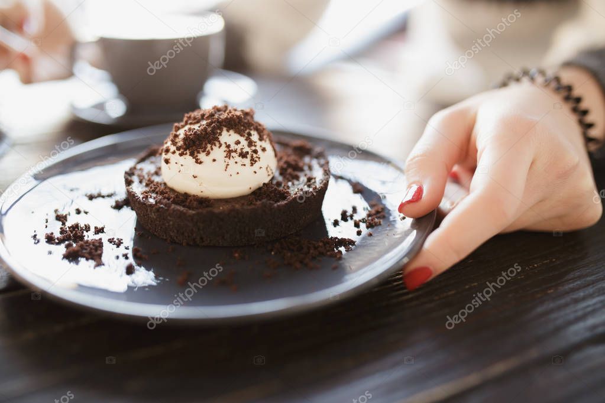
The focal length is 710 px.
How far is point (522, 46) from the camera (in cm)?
57.5
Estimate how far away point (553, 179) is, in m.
0.360
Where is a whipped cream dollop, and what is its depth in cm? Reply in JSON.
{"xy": [218, 154], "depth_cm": 36.2}
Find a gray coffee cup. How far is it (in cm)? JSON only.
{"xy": [164, 59], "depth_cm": 48.6}
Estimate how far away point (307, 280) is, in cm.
30.5
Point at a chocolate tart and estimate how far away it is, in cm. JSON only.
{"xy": [239, 211], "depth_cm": 33.9}
